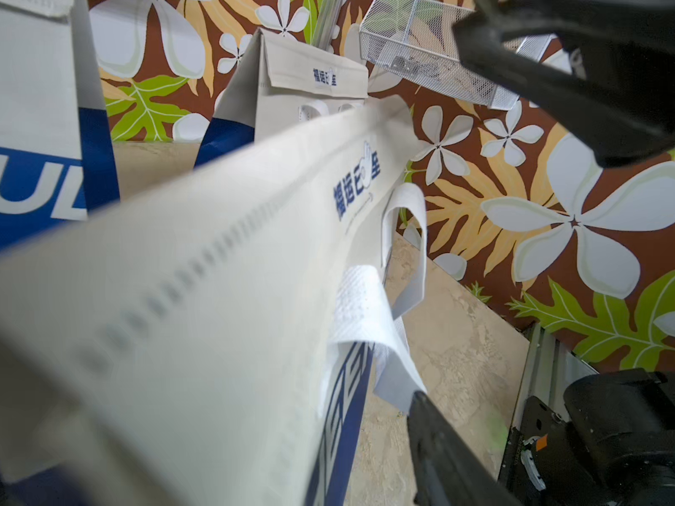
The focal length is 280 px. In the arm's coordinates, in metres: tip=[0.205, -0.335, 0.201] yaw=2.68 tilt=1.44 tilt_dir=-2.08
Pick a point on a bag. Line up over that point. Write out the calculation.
Bag: at (292, 83)
Spot straight below the gripper: below the picture
Offset right in the picture ≈ -0.055 m
Offset up in the picture ≈ 0.204 m
Picture right, in the arm's axes = (cos(yaw), sin(yaw)) = (cos(2.68), sin(2.68)) = (-0.895, 0.445)
Picture up, in the arm's axes = (-sin(yaw), cos(yaw)) = (-0.445, -0.895)
Move = offset right × picture right + offset up × picture up = -0.055 × (-0.895, 0.445) + 0.204 × (-0.445, -0.895) = (-0.042, -0.207) m
New position = tip + move = (0.205, -0.335) + (-0.042, -0.207) = (0.163, -0.542) m
Distance to move = √((-0.042)² + (-0.207)²) = 0.211 m
Lined up to begin with (within 0.02 m)? 0.211 ≥ 0.02, so no
